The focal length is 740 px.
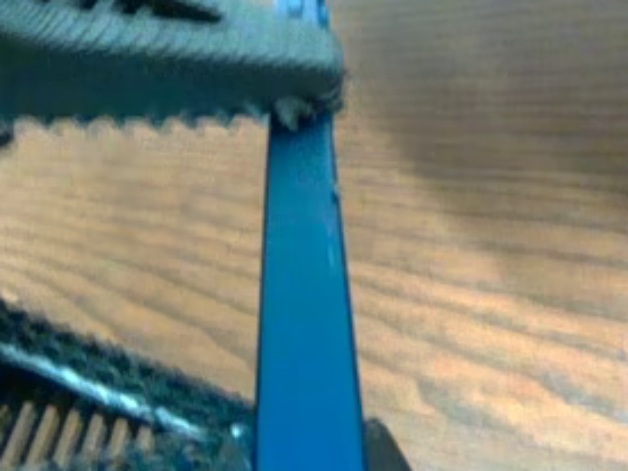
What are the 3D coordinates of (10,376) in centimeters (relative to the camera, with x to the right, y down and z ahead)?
(-6.0, 2.8, 14.3)

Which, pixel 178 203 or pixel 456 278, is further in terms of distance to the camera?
pixel 178 203

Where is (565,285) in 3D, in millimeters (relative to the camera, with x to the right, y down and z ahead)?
(84, 17, 252)

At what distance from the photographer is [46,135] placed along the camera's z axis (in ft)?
1.540

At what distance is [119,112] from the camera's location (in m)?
0.079

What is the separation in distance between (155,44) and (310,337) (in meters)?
0.038

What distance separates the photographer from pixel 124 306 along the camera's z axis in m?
0.373

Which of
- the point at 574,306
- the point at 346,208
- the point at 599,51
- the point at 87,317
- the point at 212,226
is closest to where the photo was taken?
the point at 574,306

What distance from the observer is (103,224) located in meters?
0.404

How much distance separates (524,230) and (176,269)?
0.562ft

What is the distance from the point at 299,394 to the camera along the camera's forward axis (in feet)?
0.266

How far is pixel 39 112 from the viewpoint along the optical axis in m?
0.075

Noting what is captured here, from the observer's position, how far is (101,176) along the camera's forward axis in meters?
0.420

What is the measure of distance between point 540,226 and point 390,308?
0.209ft

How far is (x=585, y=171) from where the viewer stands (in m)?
0.260

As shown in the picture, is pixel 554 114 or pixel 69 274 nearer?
pixel 554 114

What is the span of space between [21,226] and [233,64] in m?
0.406

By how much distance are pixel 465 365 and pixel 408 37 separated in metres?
0.147

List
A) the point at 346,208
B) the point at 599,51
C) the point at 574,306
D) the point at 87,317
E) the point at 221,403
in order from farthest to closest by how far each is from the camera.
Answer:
the point at 87,317, the point at 346,208, the point at 599,51, the point at 574,306, the point at 221,403

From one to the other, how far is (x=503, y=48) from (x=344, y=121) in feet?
0.244

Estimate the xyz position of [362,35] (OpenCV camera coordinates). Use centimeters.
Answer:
(2.2, -9.2, 34.0)

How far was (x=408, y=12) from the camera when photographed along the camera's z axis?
0.329 metres

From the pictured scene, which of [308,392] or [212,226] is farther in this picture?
[212,226]
